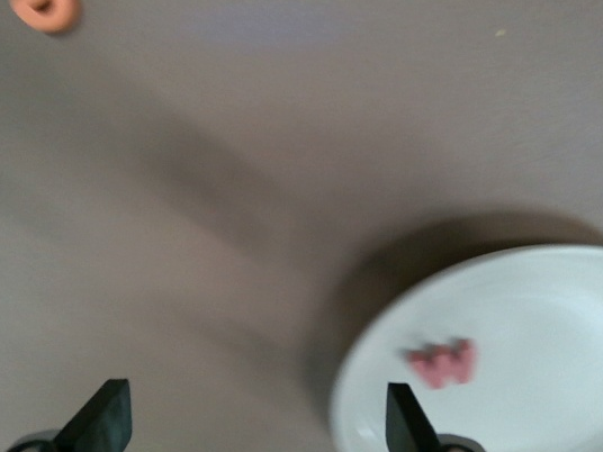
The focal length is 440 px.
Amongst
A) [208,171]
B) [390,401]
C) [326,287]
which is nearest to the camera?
[390,401]

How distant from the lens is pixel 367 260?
0.226 m

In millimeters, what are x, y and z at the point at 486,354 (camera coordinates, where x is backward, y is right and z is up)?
(-242, 103, -72)

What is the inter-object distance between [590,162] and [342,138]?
114 millimetres

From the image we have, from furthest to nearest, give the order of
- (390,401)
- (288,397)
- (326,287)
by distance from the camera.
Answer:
(288,397)
(326,287)
(390,401)

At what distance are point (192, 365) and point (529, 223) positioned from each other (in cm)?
20.2

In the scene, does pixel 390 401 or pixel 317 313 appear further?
pixel 317 313

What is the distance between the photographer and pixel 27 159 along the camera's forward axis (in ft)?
0.686

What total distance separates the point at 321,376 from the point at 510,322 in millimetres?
110

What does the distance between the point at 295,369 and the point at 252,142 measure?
137 millimetres

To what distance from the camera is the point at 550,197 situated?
0.209 m

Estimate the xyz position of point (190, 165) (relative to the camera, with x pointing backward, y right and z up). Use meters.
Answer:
(-0.209, -0.053, 0.029)

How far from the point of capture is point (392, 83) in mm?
191

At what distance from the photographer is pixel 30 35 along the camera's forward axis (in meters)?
0.186

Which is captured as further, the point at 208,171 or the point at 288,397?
the point at 288,397

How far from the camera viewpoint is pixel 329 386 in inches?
10.32

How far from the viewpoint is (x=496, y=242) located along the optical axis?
0.220 m

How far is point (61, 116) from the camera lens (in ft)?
0.657

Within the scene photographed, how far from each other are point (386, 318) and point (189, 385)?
0.135 m

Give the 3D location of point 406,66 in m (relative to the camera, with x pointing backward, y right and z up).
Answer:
(-0.188, 0.045, 0.068)

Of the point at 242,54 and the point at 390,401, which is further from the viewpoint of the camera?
the point at 242,54

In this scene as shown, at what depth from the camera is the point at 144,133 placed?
20.3 centimetres

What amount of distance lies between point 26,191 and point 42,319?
8.0 cm
